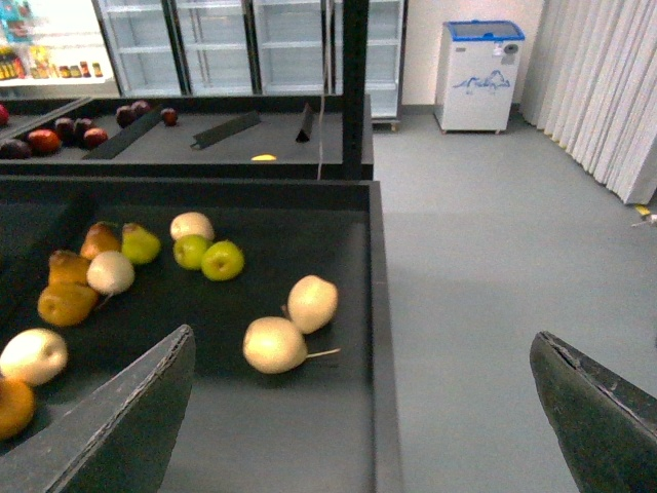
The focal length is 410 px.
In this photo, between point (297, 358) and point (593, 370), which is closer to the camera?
point (593, 370)

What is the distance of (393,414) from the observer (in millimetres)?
475

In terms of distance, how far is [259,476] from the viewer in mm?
485

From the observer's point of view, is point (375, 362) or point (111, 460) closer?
point (111, 460)

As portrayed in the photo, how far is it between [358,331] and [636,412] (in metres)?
0.612

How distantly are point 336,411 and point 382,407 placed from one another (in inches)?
3.63

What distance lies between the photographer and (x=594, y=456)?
3.13 inches

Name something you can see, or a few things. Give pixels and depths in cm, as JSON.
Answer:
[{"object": "lemon", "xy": [15, 407], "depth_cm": 52.3}, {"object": "mango", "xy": [67, 304], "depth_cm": 67.9}]

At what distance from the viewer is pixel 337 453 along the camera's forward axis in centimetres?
50.5

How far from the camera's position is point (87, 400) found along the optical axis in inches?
2.86

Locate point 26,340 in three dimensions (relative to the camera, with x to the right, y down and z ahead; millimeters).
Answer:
(-441, 130, 589)

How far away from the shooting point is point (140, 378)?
3.07 inches

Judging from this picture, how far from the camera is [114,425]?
0.224 ft

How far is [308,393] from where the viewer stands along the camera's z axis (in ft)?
1.894

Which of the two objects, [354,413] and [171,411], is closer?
[171,411]

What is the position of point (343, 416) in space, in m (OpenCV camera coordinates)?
(0.019, 0.221, 0.546)

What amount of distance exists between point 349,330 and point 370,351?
6.1 centimetres

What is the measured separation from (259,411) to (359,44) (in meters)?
0.730
